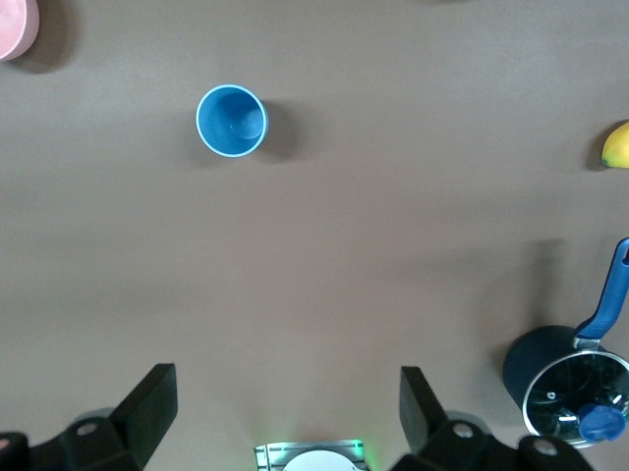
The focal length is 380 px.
The estimated depth of the spot at pixel [68, 227] from the camera is 57.0 cm.
The camera's distance to the spot at pixel [299, 163] comes out to 54.4 cm.
The distance from the spot at pixel [267, 69] to the spot at pixel [510, 348] is 58.2 cm.
The straight-line distance between the spot at pixel [152, 243] and the spot at pixel [299, 163] is 25.5 cm.
The distance between the lens and the spot at pixel [152, 243] is 57.7 cm.
Measured from the camera, the spot at pixel [510, 348] is 63.2 cm away.
The camera is separated from the spot at pixel [267, 69] by 50.9 cm.
